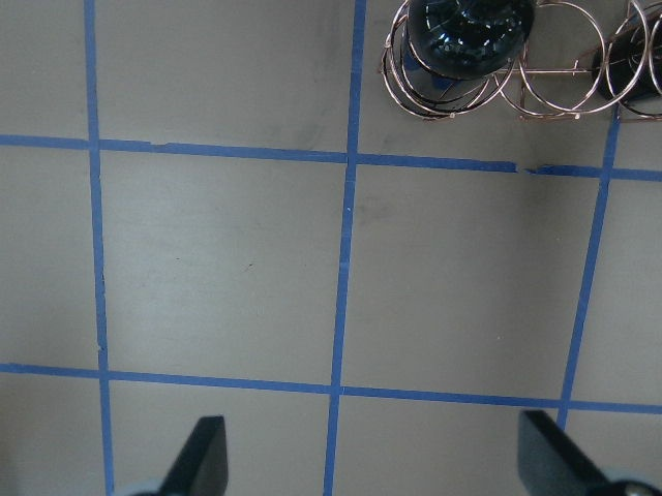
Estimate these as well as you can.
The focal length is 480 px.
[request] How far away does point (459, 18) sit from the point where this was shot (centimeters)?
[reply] 25.1 cm
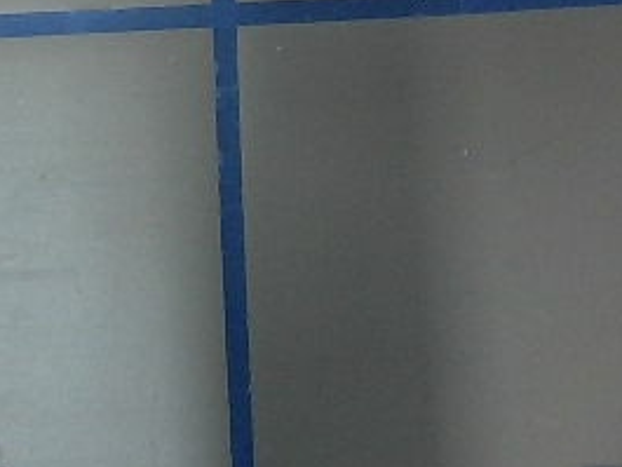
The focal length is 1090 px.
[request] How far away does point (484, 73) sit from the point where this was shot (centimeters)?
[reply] 46.2 cm
